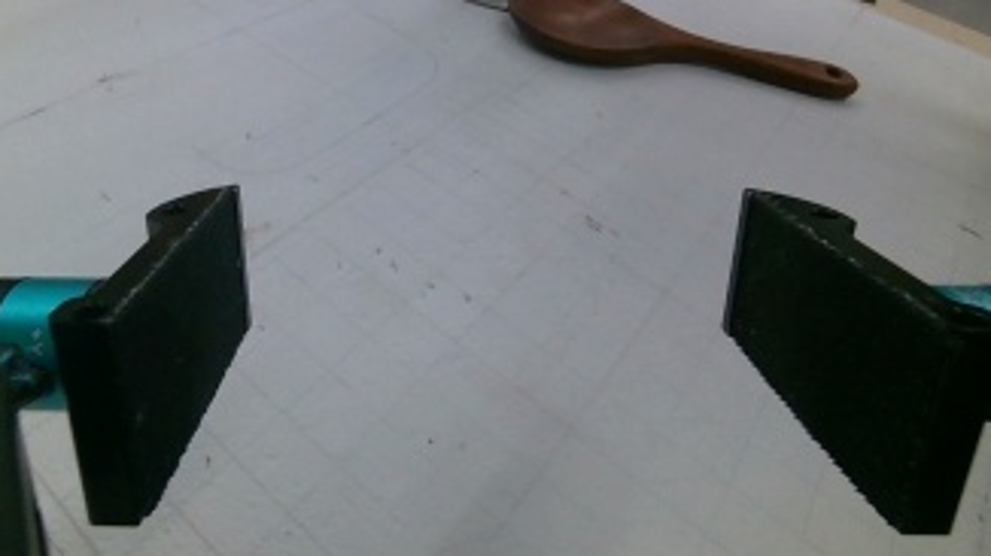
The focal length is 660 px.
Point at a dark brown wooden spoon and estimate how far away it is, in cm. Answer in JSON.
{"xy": [661, 44], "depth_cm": 38.8}
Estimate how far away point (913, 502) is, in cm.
6.9
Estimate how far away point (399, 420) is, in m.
0.209
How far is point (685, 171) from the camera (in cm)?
32.4
